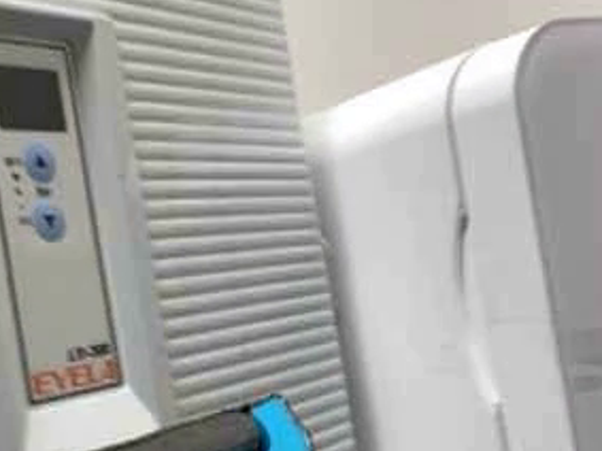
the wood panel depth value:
can't see any wood panel
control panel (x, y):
[41, 207]
